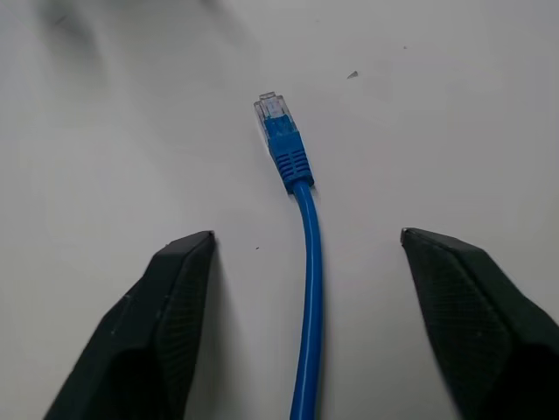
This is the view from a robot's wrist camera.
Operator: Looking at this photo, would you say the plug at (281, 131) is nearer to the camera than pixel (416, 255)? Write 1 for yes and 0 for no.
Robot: 0
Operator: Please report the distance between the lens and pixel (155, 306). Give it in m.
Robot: about 0.062m
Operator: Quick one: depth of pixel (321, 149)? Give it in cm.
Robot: about 12.1cm
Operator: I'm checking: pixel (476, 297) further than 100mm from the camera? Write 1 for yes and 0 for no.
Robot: 0
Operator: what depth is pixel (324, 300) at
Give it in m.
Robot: about 0.095m
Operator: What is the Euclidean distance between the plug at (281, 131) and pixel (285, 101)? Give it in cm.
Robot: about 2.2cm
